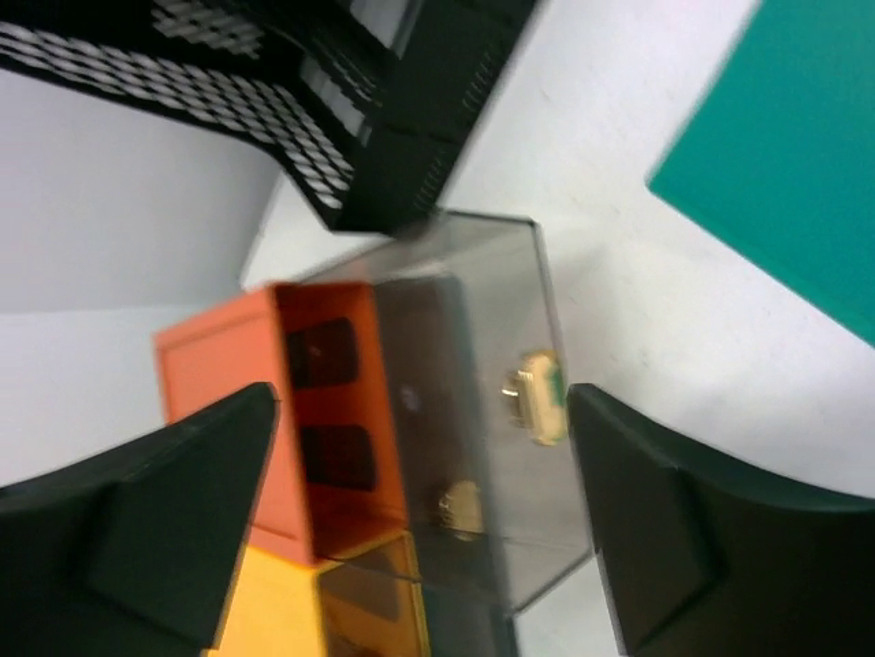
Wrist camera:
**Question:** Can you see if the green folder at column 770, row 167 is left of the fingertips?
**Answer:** No

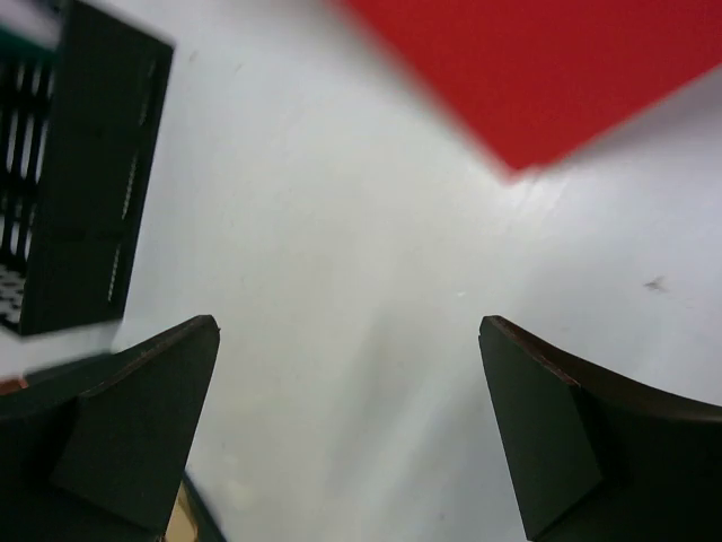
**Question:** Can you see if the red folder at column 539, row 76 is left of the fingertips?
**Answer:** No

